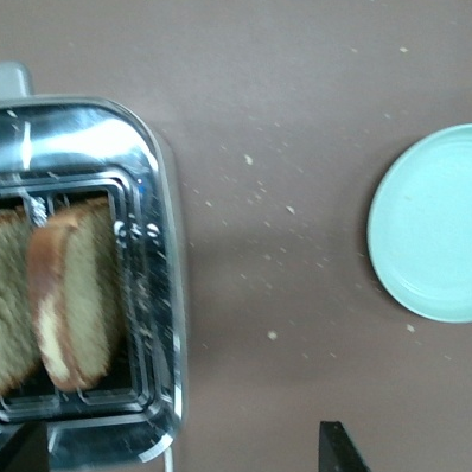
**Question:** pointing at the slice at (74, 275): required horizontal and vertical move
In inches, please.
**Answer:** Needs 2.5 inches to the left and 1.8 inches up to point at the slice at (74, 275).

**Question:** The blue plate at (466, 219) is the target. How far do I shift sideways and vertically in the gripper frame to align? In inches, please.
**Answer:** Aligning the claw with the blue plate at (466, 219) in the gripper frame takes 10.6 inches to the right and 2.9 inches up.

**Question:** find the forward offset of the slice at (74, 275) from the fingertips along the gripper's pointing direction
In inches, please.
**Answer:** 3.4 inches in the pointing direction.

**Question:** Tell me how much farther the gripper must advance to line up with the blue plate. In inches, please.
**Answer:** Something like 12.4 inches.

